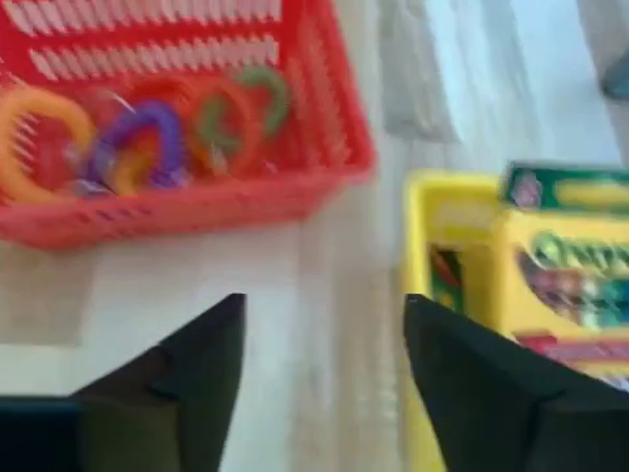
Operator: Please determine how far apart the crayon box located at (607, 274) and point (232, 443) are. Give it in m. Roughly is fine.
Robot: Around 0.15 metres.
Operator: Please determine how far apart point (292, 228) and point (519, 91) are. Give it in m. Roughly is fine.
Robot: Around 0.16 metres.
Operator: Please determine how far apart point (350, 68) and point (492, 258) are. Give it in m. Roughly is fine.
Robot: Around 0.09 metres.
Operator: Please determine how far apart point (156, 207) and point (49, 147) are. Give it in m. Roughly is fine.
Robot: Around 0.09 metres.
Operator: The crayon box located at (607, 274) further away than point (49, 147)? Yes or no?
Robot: No.
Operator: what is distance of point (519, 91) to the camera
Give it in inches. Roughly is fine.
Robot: Point (519, 91) sits about 10 inches away.
